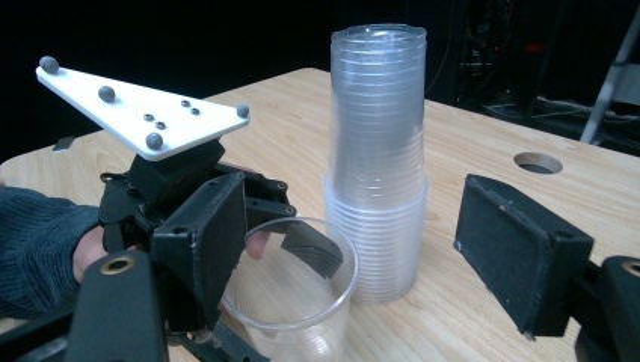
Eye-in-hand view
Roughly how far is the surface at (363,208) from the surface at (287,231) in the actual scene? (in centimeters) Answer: 4.7 cm
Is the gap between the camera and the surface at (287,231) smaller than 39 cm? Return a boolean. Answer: true
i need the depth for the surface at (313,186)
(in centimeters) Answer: 37.8 cm
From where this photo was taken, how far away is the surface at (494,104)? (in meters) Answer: 1.919 m
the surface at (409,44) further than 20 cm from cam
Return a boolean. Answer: false
